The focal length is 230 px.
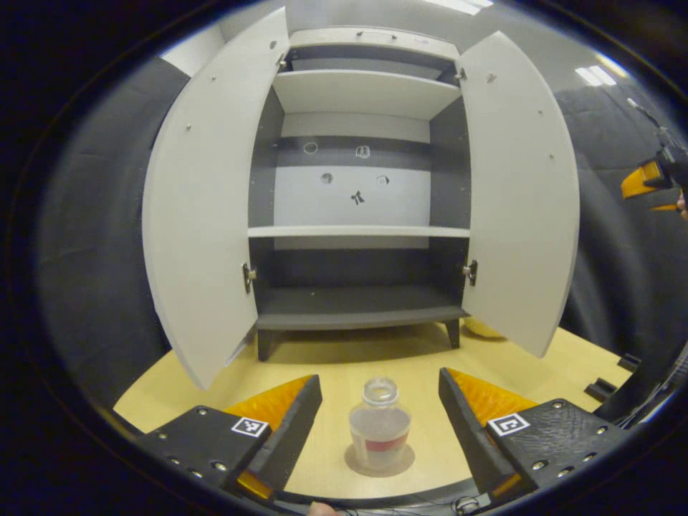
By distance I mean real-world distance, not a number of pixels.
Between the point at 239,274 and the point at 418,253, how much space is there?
53.2 cm

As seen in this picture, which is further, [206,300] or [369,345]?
[369,345]

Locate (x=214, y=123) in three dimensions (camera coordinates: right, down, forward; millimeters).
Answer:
(-196, -219, 237)

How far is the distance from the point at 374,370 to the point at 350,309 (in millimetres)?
166

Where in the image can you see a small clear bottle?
[380, 425]

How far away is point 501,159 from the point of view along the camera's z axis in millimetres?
333

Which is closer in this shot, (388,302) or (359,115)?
(388,302)

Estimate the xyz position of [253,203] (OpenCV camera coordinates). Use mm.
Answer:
(-210, -139, 483)

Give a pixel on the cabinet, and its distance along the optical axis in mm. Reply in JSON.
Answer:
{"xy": [358, 186], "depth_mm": 699}

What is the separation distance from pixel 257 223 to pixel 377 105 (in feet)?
1.842

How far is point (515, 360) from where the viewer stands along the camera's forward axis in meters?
0.381

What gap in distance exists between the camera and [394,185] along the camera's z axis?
70.1 centimetres

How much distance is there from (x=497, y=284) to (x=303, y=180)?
0.633 metres

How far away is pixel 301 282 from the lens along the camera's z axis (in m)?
0.711

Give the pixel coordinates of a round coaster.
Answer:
(403,464)

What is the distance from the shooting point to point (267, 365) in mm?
458

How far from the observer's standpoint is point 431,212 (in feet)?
2.340

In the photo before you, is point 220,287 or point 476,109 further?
point 476,109

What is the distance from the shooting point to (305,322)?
449 millimetres

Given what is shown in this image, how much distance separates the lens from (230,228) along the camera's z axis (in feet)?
1.149
